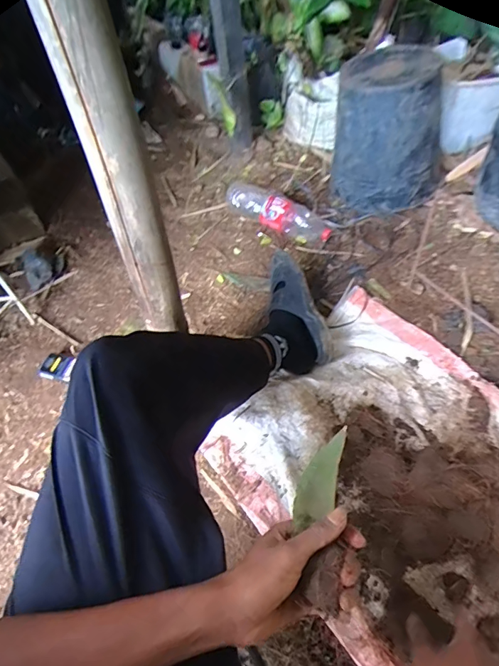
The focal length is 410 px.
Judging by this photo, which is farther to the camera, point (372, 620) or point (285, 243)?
point (285, 243)

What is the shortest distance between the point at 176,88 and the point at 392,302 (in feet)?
4.715

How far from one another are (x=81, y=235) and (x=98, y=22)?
37.87 inches

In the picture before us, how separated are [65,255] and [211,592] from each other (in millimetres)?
1051

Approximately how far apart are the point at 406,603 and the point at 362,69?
115.3cm

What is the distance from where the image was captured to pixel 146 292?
586mm

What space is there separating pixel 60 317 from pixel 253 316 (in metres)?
0.481

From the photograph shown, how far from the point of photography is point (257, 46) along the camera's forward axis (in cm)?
167.7

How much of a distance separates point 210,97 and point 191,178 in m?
0.457

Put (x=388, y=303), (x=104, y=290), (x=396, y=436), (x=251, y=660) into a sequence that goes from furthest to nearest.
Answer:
(x=104, y=290) → (x=388, y=303) → (x=396, y=436) → (x=251, y=660)

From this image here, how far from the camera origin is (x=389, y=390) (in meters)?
0.808

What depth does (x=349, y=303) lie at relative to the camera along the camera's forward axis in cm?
96.0

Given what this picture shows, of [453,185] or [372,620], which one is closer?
[372,620]

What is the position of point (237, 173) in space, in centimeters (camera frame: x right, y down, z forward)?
(-4.0, -54.2, 139.4)

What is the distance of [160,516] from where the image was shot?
0.407 m

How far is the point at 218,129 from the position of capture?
5.093ft

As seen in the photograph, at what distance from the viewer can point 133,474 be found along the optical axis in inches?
16.15

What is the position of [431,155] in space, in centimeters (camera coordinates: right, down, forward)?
(48.4, -47.1, 109.0)

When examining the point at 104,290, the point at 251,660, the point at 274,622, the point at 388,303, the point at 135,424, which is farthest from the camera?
the point at 104,290

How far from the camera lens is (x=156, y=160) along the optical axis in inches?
57.53

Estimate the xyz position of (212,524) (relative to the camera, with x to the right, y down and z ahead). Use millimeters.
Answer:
(-38, 196, 420)

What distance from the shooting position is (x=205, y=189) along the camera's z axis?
1347 mm
